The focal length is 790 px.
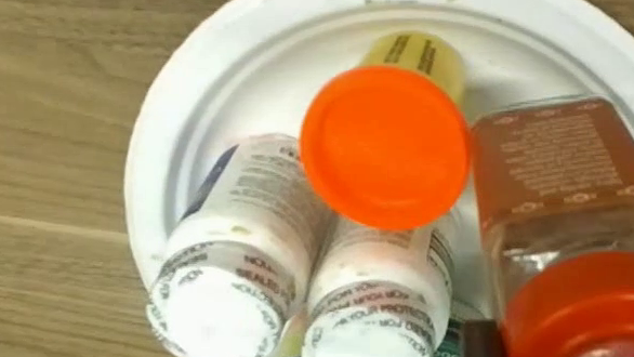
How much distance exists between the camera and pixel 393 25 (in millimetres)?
263

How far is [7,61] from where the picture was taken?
0.315 m

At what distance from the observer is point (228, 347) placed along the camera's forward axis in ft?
0.794

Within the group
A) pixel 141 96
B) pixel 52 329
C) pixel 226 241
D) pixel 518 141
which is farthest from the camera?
pixel 52 329

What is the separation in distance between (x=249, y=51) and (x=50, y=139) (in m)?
0.100

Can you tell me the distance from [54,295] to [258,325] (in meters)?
0.157

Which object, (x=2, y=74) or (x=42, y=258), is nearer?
(x=2, y=74)

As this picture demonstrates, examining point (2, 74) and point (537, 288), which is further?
point (2, 74)

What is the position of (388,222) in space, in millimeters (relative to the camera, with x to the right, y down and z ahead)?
(22, 14, 247)

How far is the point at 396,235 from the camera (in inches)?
10.09

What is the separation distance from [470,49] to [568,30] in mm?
36

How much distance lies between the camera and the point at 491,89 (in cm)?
27.4

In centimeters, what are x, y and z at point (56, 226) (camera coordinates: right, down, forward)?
(-10.3, 2.1, 34.5)

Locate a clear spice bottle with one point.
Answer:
[571, 156]

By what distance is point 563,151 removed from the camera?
0.183 m

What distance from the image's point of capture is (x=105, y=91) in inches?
12.25

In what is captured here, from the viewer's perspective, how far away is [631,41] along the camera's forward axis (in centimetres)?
24.0

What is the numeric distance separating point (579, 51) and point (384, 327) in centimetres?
10.6
